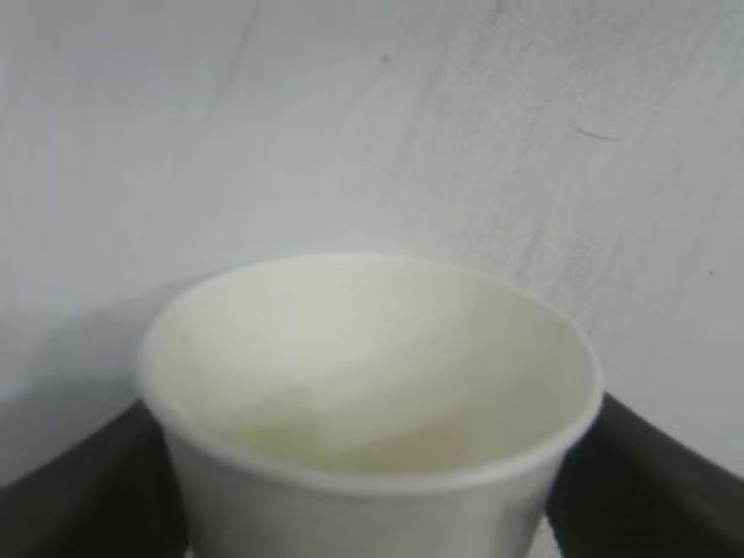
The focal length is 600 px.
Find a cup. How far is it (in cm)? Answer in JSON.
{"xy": [352, 406], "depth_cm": 13.4}
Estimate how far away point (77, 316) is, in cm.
12.9
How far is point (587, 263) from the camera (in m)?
0.130
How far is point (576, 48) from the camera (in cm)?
11.9
